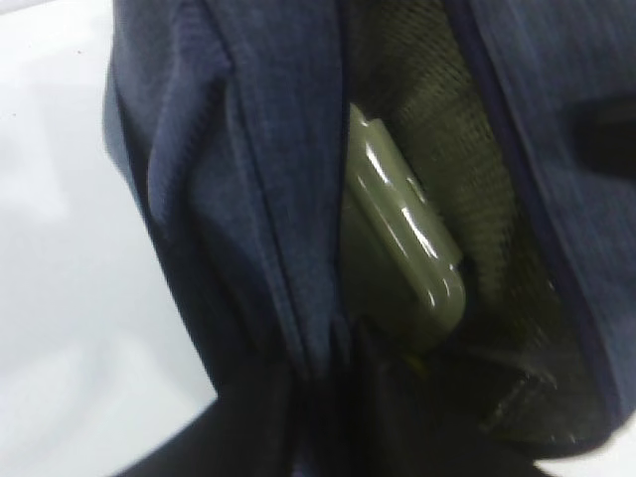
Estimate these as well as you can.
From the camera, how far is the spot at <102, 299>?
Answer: About 0.268 meters.
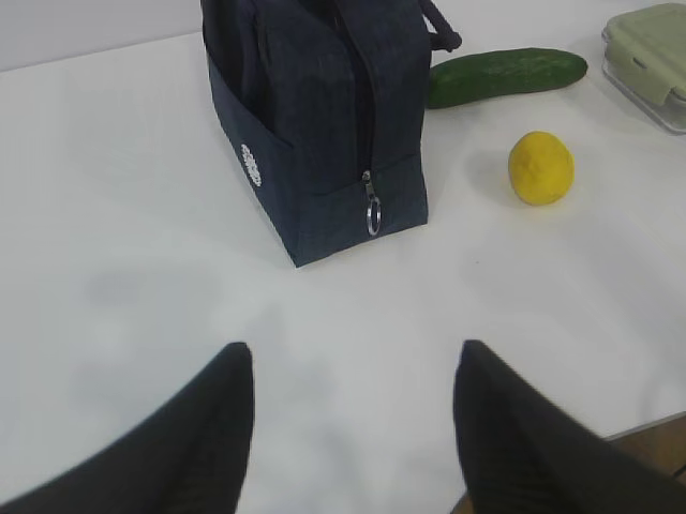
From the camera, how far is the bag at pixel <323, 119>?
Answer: About 0.309 meters.
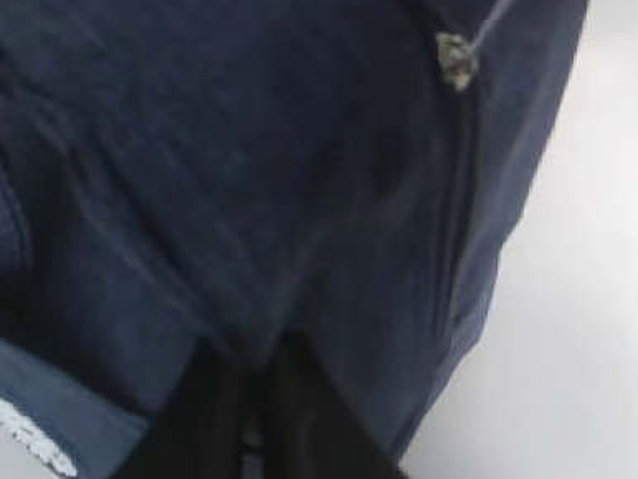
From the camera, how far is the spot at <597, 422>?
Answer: About 0.229 meters.
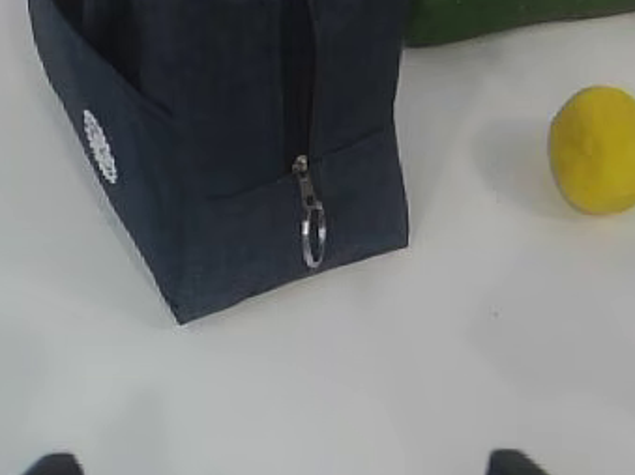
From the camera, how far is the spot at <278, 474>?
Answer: About 0.360 meters.
